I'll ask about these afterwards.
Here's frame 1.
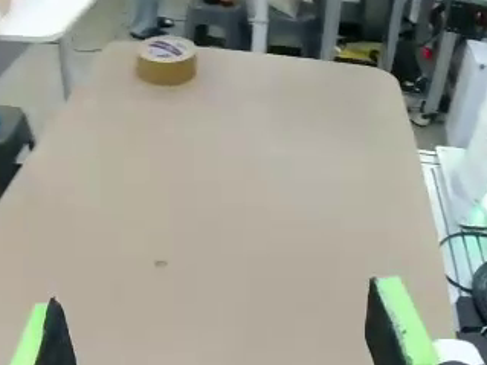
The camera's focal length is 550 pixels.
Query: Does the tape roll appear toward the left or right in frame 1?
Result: left
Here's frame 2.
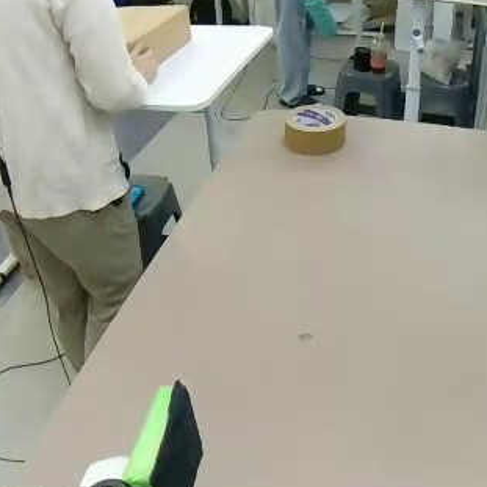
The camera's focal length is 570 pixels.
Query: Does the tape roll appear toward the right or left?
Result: right
